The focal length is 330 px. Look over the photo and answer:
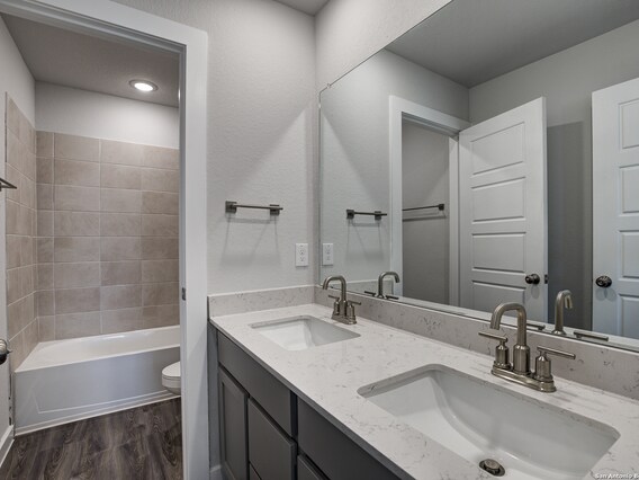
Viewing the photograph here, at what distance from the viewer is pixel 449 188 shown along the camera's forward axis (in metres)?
1.14

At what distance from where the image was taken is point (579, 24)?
0.80 meters

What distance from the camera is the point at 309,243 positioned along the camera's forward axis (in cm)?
182

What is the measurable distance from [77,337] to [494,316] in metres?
3.26

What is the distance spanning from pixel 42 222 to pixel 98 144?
77cm

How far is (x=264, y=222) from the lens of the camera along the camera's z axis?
169cm

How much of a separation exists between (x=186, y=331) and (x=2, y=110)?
5.88 ft

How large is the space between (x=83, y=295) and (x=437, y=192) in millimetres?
3010

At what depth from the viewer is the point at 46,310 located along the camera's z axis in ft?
8.97

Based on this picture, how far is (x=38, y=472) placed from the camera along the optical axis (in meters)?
1.75

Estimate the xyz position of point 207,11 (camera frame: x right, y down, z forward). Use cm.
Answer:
(-52, -106, 155)

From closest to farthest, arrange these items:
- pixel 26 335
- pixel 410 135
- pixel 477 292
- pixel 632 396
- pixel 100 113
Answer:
1. pixel 632 396
2. pixel 477 292
3. pixel 410 135
4. pixel 26 335
5. pixel 100 113

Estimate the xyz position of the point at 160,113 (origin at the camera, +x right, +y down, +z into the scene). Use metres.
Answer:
(-1.50, -1.20, 3.17)

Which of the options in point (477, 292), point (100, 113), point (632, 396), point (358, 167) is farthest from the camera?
point (100, 113)

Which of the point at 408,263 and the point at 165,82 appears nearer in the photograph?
the point at 408,263

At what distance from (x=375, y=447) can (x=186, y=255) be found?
1.19m

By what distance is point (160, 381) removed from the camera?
8.44 feet

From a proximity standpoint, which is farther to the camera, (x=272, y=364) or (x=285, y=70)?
(x=285, y=70)

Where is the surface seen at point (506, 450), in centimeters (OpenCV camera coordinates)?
(43, 48, 74)

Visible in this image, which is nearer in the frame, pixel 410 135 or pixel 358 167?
pixel 410 135

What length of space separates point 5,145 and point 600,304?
2.96 m

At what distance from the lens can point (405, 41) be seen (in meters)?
1.31

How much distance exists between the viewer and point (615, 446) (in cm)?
54
